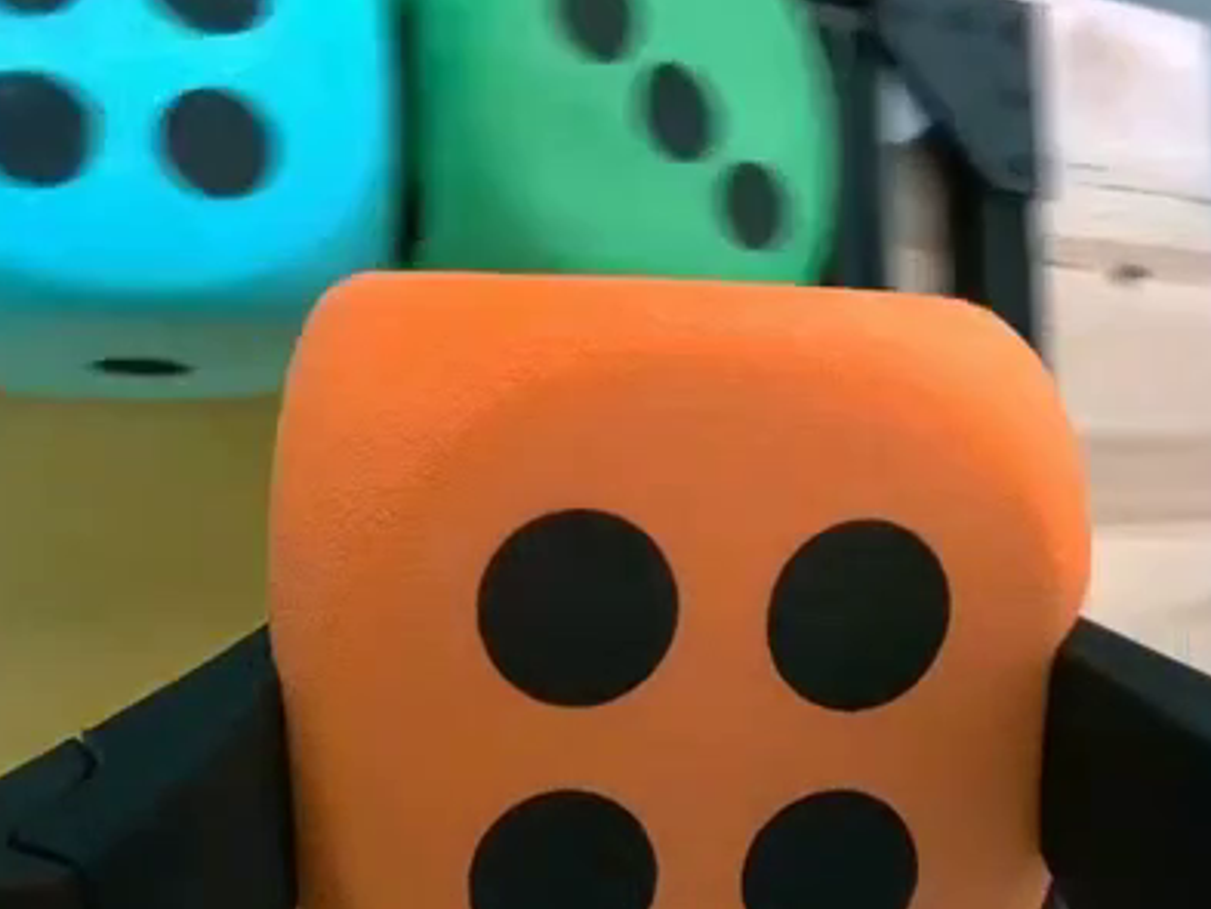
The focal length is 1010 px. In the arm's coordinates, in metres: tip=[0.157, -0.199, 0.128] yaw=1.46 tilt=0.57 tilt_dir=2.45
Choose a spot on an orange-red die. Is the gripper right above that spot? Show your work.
Orange-red die: at (676, 562)
Going straight down, the gripper lands at: (690, 662)
Error right in the picture: about -0.011 m
Error up in the picture: about 0.010 m
Picture right, in the arm's axes = (cos(yaw), sin(yaw)) = (cos(1.46), sin(1.46)) = (0.111, 0.994)
Picture up, in the arm's axes = (-sin(yaw), cos(yaw)) = (-0.994, 0.111)
Move = error right * picture right + error up * picture up = -0.011 * (0.111, 0.994) + 0.010 * (-0.994, 0.111) = (-0.011, -0.010) m
Target = tip + move = (0.157, -0.199) + (-0.011, -0.010) = (0.146, -0.209) m
Length of the move = sqrt((-0.011)^2 + (-0.010)^2) = 0.015 m
Lined up (within 0.02 m)? 0.015 < 0.02, so yes
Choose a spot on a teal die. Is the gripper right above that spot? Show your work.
Teal die: at (90, 140)
Going straight down, the gripper lands at: (690, 662)
Error right in the picture: about -0.071 m
Error up in the picture: about 0.074 m
Picture right, in the arm's axes = (cos(yaw), sin(yaw)) = (cos(1.46), sin(1.46)) = (0.111, 0.994)
Picture up, in the arm's axes = (-sin(yaw), cos(yaw)) = (-0.994, 0.111)
Move = error right * picture right + error up * picture up = -0.071 * (0.111, 0.994) + 0.074 * (-0.994, 0.111) = (-0.081, -0.062) m
Target = tip + move = (0.157, -0.199) + (-0.081, -0.062) = (0.076, -0.261) m
Length of the move = sqrt((-0.081)^2 + (-0.062)^2) = 0.102 m
Lined up (within 0.02 m)? 0.102 >= 0.02, so no
